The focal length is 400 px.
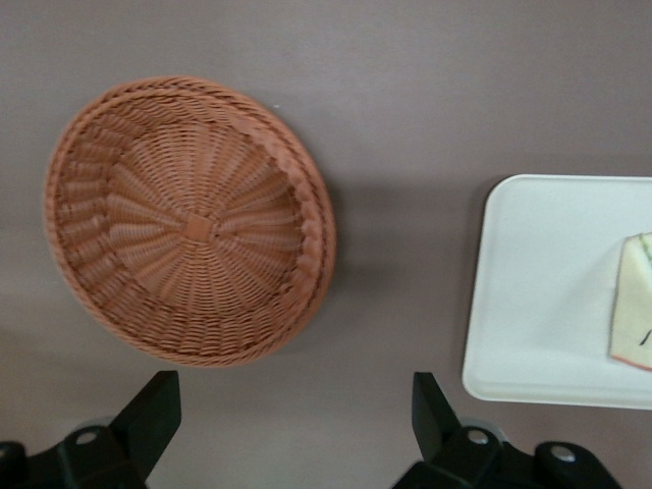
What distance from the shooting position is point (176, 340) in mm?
440

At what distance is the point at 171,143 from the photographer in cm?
40.1

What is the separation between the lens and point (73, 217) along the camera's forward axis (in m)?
0.405

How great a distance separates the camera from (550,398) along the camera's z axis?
1.530ft

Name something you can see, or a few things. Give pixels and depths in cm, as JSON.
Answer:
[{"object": "sandwich", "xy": [634, 301], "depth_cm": 42.6}, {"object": "basket", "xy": [188, 219], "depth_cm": 42.5}]

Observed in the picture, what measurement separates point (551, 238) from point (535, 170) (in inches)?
2.96

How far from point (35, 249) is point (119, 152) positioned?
0.177m

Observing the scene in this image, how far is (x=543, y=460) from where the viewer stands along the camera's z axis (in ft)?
0.305

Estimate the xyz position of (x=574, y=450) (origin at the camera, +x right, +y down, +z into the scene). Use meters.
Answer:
(0.058, 0.048, 0.094)

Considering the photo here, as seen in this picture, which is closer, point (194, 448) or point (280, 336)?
point (280, 336)

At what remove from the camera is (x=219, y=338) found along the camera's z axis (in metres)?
0.442

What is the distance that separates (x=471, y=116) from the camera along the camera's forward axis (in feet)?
1.256

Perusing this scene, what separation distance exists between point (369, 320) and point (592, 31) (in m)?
0.353

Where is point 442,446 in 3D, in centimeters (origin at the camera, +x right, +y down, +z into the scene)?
(2.9, 5.1, 10.2)

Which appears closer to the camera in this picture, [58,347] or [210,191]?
[210,191]

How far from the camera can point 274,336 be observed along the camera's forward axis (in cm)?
41.2

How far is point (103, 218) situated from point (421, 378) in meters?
0.410

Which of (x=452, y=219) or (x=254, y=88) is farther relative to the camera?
(x=452, y=219)
